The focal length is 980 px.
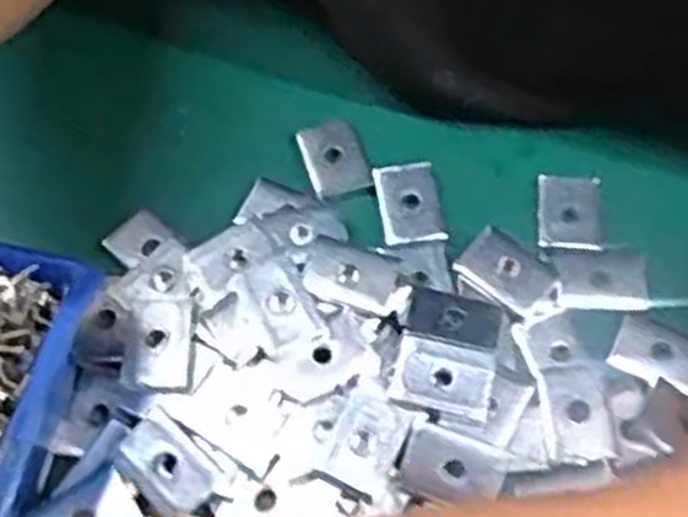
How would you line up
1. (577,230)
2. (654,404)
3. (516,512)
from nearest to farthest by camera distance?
(516,512), (654,404), (577,230)

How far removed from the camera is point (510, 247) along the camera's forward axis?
303 mm

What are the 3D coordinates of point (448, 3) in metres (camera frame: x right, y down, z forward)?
(0.031, -0.076, 0.290)

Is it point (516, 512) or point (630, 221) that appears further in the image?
point (630, 221)

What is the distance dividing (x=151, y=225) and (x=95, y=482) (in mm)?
83

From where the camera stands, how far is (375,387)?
10.99 inches

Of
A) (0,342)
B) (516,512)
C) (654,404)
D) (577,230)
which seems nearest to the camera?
(516,512)

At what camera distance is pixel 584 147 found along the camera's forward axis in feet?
1.070

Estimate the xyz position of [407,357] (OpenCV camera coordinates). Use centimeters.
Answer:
(1.8, 2.9, 28.3)

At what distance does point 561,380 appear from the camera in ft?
0.941

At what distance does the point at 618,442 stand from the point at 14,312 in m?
0.170

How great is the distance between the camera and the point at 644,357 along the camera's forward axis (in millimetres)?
292

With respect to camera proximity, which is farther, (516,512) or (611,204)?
(611,204)

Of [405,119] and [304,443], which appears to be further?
[405,119]

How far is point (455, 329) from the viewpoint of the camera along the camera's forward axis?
287 millimetres

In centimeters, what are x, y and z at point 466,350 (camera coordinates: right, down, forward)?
(3.5, 2.7, 28.3)

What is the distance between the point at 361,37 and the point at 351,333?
9.6 cm

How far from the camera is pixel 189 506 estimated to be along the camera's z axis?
0.869ft

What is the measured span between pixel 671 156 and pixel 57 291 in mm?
201

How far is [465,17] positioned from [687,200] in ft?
0.314

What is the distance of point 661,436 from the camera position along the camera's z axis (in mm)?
278

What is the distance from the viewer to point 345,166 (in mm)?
323

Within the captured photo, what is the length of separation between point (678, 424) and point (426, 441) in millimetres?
73
